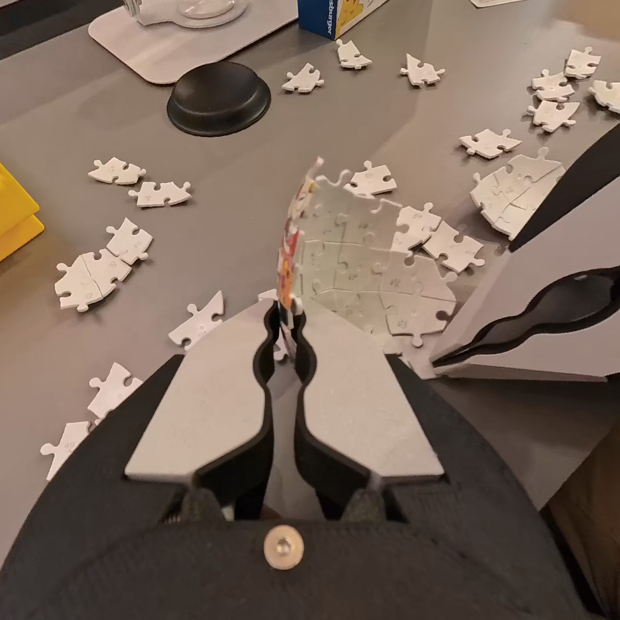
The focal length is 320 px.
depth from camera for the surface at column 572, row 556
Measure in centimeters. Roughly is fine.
About 25 cm.
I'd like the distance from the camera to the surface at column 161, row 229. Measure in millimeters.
About 221 mm.
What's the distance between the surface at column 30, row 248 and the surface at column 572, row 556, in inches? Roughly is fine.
About 18 in.
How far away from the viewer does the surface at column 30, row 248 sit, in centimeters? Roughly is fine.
About 21 cm.
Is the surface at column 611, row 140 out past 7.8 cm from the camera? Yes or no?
Yes.
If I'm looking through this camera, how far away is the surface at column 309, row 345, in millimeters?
About 98 mm.
